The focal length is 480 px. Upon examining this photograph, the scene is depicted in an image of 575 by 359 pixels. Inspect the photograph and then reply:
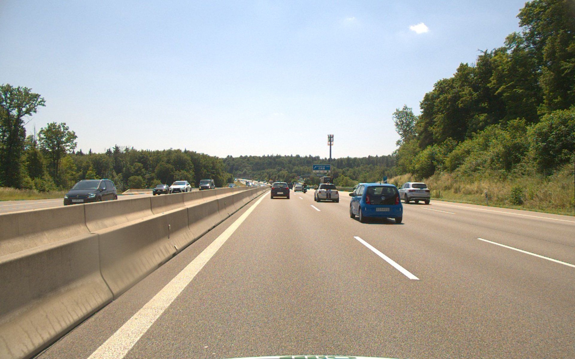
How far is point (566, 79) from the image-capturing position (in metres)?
53.2

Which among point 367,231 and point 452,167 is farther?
point 452,167

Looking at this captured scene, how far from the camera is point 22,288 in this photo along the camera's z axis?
4175 millimetres

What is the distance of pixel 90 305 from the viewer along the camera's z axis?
5375 millimetres

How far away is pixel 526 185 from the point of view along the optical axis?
3845 centimetres

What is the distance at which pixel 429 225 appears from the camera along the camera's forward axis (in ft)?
56.8

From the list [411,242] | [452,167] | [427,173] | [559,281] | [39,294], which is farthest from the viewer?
[427,173]

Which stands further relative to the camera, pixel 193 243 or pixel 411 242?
pixel 411 242

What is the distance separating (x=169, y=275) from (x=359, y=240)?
5.95 meters

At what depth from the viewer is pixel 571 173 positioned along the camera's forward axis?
3465cm

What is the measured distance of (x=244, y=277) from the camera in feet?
25.1

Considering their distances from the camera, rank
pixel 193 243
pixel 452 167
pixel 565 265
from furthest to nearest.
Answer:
pixel 452 167, pixel 193 243, pixel 565 265

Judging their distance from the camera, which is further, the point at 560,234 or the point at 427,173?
the point at 427,173

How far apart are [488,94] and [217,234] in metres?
62.2

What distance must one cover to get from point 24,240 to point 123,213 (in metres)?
5.70

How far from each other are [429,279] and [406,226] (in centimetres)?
928

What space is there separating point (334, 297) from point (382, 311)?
0.80 metres

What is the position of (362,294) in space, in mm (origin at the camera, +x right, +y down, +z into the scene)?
(957, 1531, 6579)

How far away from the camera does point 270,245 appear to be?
11.5m

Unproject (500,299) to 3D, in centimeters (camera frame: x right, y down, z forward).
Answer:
(273, 154, 633)

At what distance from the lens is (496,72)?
6416 centimetres

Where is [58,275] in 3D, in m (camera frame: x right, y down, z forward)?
(-2.37, 0.96, 4.91)

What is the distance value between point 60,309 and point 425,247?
8.48 m
